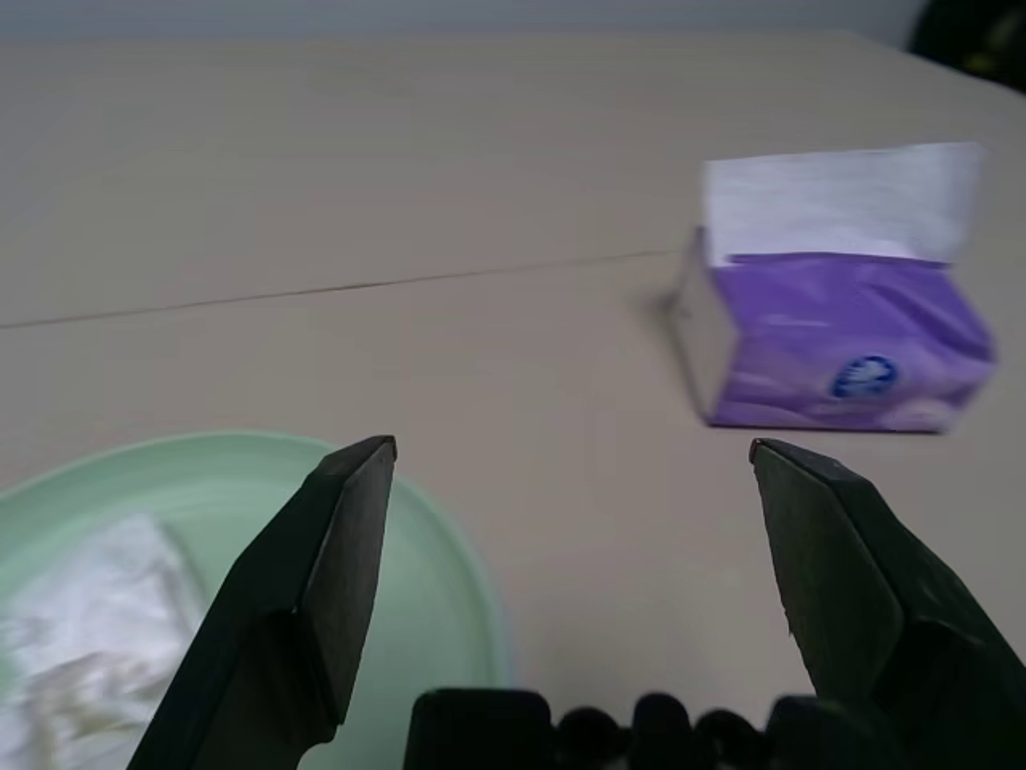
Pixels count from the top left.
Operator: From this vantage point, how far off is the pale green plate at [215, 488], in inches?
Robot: 9.2in
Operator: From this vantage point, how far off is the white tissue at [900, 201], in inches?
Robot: 10.9in
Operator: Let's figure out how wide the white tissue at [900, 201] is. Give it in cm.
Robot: 4.4cm
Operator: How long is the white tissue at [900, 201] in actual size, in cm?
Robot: 11.6cm
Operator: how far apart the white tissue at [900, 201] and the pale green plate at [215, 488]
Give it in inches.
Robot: 12.3in
